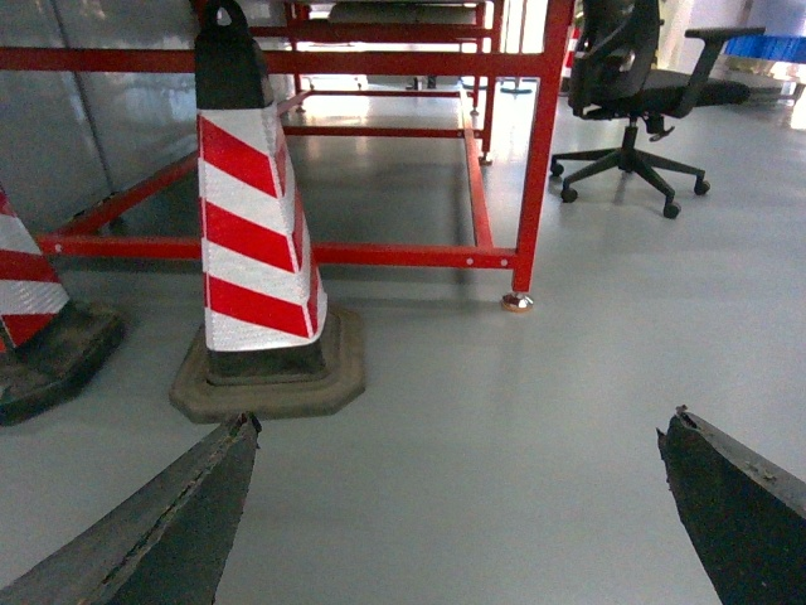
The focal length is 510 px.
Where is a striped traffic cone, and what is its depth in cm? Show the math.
Location: (275, 353)
Endpoints: (267, 74), (267, 417)
Size in the image = 417 − 74 = 343 px
Physical size ≈ 58.3 cm
Depth = focal length × physical size ÷ size in the image = 510 × 58.3 ÷ 343 = 86.7 cm
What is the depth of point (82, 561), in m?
0.066
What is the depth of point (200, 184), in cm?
82.1
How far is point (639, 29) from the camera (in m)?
1.602
